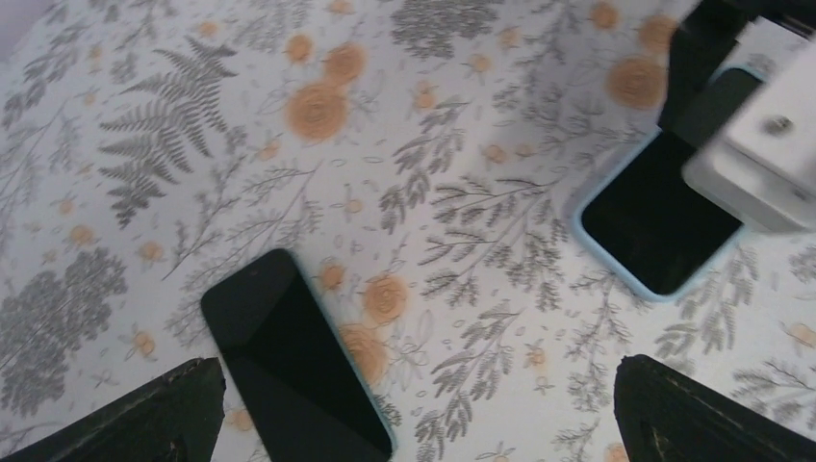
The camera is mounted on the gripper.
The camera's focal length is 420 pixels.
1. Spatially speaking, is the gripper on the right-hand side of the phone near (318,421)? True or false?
True.
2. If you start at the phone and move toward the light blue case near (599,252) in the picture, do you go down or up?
Up.
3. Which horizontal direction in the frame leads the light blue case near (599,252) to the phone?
Left.
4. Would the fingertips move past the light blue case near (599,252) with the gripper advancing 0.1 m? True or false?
False.
